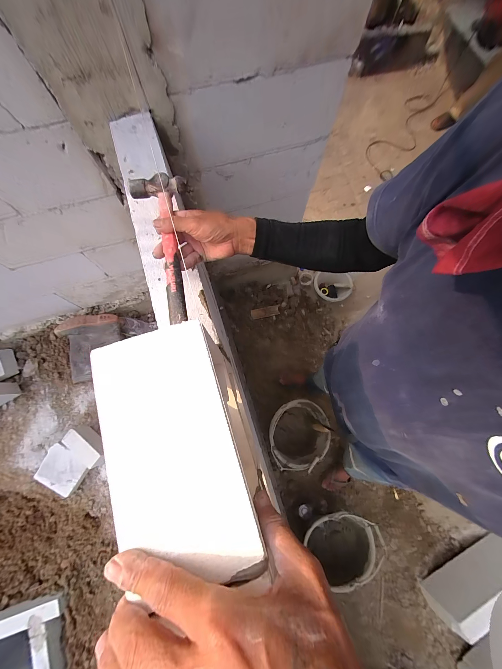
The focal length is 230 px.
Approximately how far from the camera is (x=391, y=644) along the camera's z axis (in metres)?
1.003

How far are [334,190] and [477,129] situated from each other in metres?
1.865

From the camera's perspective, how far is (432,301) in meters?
0.218

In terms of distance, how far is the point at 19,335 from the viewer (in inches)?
44.48

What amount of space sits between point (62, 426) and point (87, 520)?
47.3 cm

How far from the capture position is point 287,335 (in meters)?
1.505

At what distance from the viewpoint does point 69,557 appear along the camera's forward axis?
114.2cm

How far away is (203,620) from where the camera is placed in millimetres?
134

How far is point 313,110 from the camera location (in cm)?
64.6

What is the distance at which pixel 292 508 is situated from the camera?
109.2 cm

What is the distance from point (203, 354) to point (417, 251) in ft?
0.840

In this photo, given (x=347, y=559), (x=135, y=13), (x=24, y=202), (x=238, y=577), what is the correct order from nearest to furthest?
(x=238, y=577) → (x=135, y=13) → (x=24, y=202) → (x=347, y=559)

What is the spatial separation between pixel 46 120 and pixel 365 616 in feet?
6.624

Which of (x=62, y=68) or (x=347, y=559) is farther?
(x=347, y=559)

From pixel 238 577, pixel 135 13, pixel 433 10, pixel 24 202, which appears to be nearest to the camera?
pixel 238 577

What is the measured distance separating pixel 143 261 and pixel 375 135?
2106 mm

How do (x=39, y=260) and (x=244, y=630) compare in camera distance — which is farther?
(x=39, y=260)

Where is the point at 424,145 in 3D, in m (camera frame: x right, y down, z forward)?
(1.197, -1.303, 1.607)

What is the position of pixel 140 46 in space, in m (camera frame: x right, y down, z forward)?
(-0.206, -0.535, 0.434)

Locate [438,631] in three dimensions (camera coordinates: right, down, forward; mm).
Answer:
(825, 1305, 1023)

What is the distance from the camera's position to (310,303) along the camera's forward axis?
1.603 meters

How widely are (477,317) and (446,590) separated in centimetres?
153.1

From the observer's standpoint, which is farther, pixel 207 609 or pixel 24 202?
pixel 24 202
